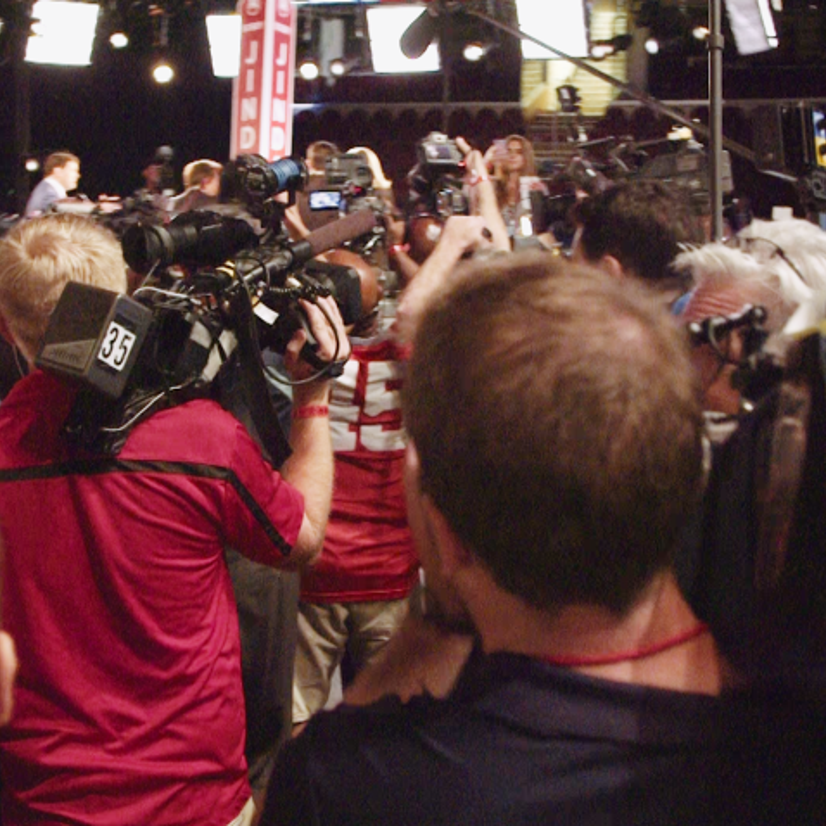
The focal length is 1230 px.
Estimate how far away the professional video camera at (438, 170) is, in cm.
386.3
